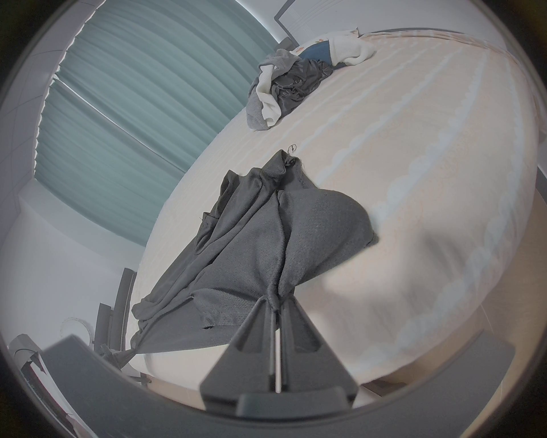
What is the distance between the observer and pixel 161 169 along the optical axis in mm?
1397

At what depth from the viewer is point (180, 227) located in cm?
42.6

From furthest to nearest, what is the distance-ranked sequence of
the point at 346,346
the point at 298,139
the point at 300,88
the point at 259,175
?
the point at 300,88 → the point at 298,139 → the point at 259,175 → the point at 346,346

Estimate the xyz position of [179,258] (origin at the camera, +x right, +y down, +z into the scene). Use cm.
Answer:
(-20.6, 8.7, 28.6)

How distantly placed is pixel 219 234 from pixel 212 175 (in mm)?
322

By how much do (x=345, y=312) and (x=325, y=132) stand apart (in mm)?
216

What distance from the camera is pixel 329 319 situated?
8.6 centimetres

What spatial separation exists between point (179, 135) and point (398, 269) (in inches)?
71.72

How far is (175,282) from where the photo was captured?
234mm

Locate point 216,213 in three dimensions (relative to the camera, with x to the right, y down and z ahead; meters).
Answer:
(-0.097, -0.009, 0.243)

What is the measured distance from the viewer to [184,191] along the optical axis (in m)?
0.715

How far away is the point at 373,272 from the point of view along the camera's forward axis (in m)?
0.083

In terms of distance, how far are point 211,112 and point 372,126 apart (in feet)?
5.337

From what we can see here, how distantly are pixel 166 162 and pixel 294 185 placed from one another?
71.57 inches

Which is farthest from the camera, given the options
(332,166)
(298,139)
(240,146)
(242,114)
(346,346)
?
(242,114)

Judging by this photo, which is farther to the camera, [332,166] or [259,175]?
[259,175]

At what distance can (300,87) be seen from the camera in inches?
11.42

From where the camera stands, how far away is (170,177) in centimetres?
149.5

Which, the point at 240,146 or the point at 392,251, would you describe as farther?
the point at 240,146

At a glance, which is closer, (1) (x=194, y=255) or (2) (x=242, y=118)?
(1) (x=194, y=255)

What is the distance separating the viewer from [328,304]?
9.2 centimetres

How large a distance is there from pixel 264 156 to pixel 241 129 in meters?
0.384

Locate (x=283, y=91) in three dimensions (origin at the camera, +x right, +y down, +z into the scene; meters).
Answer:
(0.024, -0.304, 0.284)
